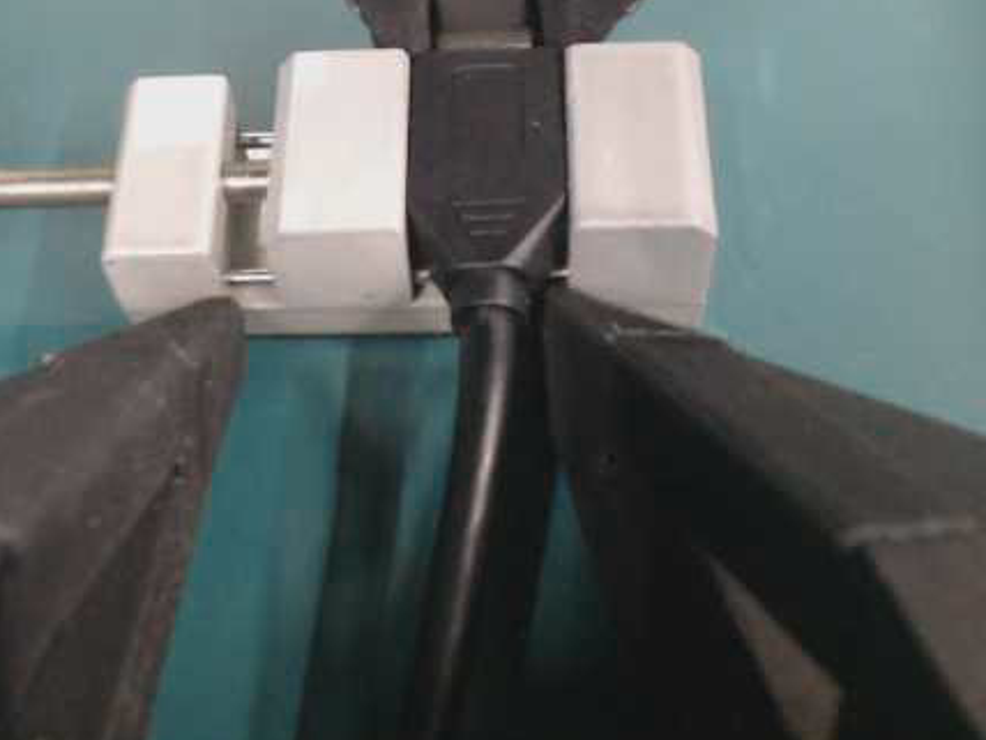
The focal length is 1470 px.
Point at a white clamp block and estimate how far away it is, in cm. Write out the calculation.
Position in the image: (643, 215)
Opposite edges: (570, 187), (710, 183)
Span in the image = sqrt((710 - 570)^2 + (187 - 183)^2) = 140 px
True span ≈ 1.5 cm
Depth = focal length * true span / span in the image = 1470 * 1.5 / 140 = 15.8 cm
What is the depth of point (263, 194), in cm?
15.7
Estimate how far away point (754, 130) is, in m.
0.17
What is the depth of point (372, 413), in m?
0.16
